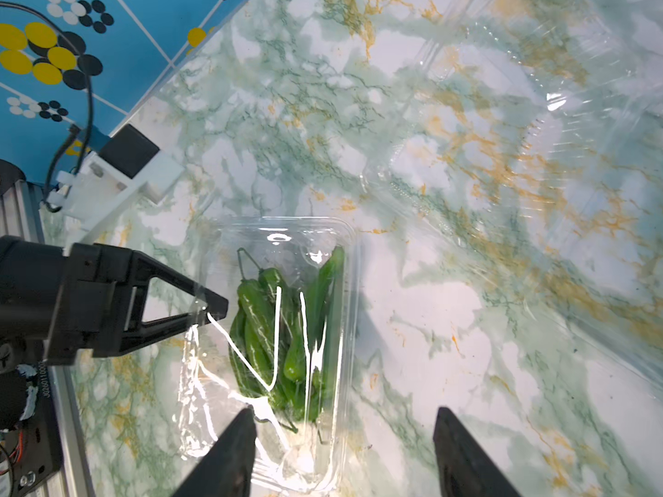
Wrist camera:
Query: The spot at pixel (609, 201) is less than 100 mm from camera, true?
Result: No.
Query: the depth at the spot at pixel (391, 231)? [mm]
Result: Approximately 265 mm.
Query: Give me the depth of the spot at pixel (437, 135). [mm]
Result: Approximately 271 mm.
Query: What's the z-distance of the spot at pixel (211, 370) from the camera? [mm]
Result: Looks like 291 mm.
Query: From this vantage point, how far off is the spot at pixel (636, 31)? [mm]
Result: Somewhere near 238 mm.
